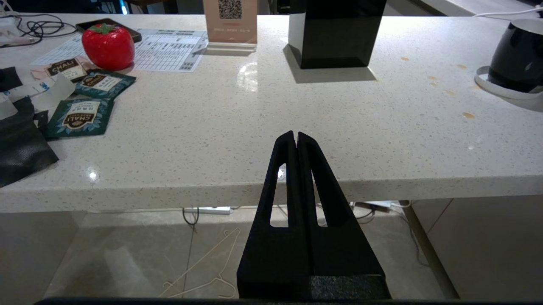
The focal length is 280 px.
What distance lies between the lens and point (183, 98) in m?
0.435

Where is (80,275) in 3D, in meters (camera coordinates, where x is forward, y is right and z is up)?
(1.093, -0.753, -0.471)

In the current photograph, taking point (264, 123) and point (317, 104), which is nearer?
point (264, 123)

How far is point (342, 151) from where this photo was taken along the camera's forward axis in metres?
0.351

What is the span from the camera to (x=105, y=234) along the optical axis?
3.997 ft

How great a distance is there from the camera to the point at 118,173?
1.043 feet

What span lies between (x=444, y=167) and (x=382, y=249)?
967 millimetres

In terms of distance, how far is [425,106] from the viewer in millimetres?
432

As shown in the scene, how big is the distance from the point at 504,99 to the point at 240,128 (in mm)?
443

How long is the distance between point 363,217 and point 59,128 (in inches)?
47.39

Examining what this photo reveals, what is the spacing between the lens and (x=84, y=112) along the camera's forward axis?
0.387m

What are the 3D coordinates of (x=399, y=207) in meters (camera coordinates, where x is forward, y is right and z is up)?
(1.315, 0.625, -0.242)

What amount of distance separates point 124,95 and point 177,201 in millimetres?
229

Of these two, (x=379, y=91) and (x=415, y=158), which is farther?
(x=379, y=91)

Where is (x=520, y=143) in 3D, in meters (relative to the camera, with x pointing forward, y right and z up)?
(0.369, 0.342, 0.019)

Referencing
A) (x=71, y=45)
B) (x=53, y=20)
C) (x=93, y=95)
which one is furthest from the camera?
(x=53, y=20)

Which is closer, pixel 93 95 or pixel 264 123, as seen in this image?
pixel 264 123

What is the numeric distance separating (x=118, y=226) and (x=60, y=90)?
0.990 m

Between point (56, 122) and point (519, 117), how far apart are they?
678 mm

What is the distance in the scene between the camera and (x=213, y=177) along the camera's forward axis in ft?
1.031

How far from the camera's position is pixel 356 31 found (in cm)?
47.8

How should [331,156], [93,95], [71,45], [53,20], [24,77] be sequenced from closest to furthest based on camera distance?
[331,156], [93,95], [24,77], [71,45], [53,20]

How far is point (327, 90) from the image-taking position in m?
0.462
